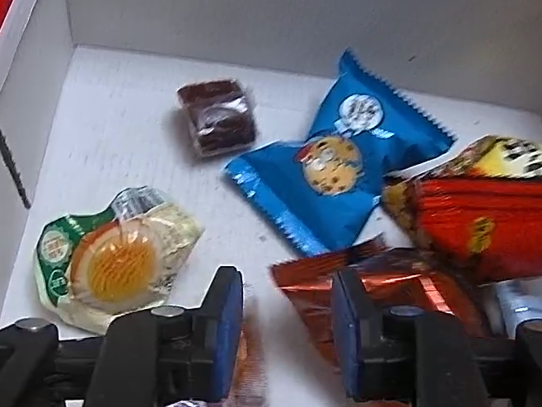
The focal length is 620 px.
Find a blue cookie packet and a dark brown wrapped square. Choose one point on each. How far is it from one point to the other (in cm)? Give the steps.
Blue cookie packet: at (335, 155), depth ~ 26.7 cm
Dark brown wrapped square: at (216, 118), depth ~ 27.5 cm
Gap across the image ~ 5.5 cm
Depth gap = 27.5 - 26.7 = 0.8 cm
Total distance = sqrt(gap across the image**2 + depth gap**2) = sqrt(5.5**2 + 0.8**2) = 5.6 cm
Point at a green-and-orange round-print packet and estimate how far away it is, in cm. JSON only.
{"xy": [113, 254], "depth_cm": 22.2}
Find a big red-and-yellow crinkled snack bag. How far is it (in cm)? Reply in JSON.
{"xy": [525, 212], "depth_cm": 22.0}
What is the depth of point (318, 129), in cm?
26.9
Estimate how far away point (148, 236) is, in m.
0.230
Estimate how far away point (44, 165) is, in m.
0.273
